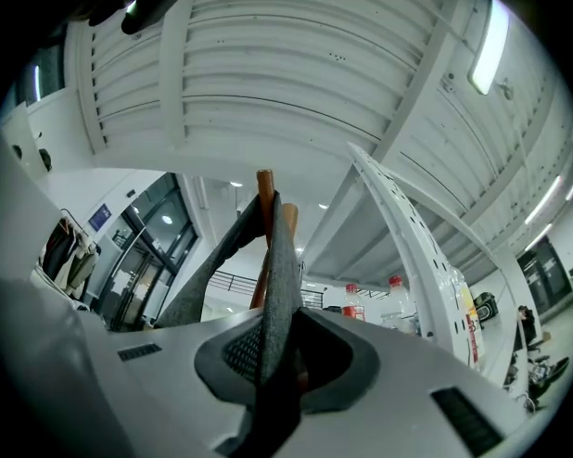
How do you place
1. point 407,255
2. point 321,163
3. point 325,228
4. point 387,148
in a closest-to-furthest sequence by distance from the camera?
point 407,255, point 325,228, point 387,148, point 321,163

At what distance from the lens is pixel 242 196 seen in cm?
403.5

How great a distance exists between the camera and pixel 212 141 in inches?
45.16

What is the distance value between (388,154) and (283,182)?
91.6cm

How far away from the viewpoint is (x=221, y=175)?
1167mm

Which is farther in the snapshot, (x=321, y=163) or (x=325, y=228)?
(x=321, y=163)

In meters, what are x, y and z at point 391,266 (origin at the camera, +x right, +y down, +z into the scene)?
(0.519, 0.183, 0.576)

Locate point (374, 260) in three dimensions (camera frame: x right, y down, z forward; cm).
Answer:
(39.4, 14.2, 55.5)

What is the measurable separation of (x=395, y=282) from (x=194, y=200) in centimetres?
551.6

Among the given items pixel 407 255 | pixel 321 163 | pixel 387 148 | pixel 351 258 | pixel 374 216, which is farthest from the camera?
pixel 321 163

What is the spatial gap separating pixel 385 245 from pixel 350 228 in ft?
0.61

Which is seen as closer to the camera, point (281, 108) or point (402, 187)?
point (402, 187)

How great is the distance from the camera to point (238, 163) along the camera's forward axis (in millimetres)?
1084

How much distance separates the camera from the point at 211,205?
4.43m

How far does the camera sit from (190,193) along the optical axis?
4.10 metres

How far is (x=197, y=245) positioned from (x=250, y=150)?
580.2 cm

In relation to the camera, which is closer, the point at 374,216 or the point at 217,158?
the point at 374,216

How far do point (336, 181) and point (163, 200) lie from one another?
4.88 m

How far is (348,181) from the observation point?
0.36 meters

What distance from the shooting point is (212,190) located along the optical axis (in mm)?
4001

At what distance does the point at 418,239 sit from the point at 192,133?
5.681 feet

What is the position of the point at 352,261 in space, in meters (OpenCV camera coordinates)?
(0.295, 0.146, 0.575)

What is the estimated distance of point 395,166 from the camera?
1096mm
